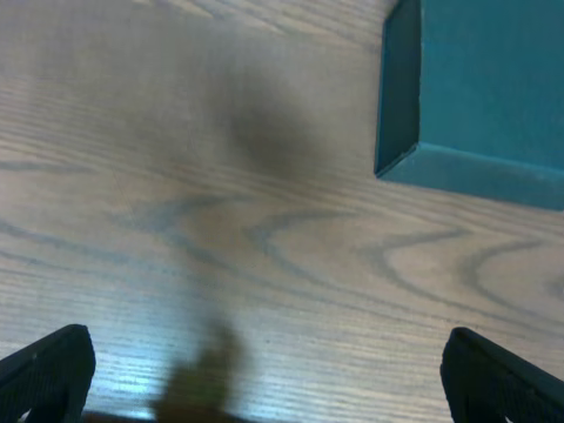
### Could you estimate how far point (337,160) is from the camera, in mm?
373 millimetres.

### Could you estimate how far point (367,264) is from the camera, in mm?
356 millimetres.

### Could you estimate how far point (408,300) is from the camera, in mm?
356 millimetres.

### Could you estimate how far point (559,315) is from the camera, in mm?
383 millimetres.

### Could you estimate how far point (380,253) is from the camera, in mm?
361 millimetres.

